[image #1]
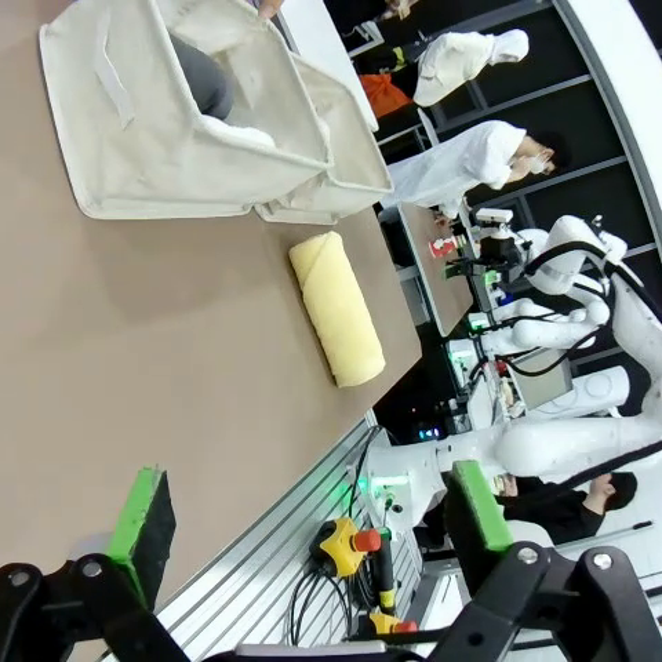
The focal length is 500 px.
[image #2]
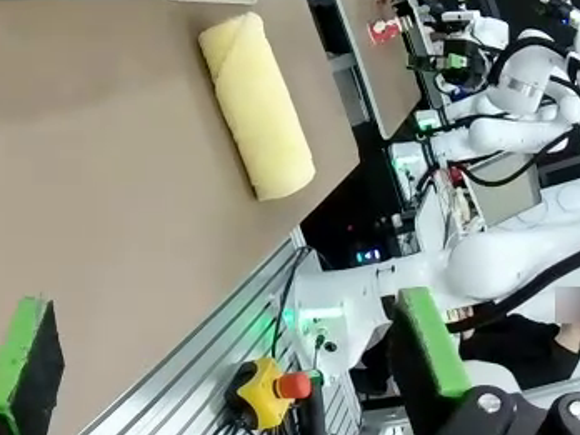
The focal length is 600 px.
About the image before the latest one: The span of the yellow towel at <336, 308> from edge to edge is 0.079 m.
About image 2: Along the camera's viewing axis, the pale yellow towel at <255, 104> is 0.668 m out.
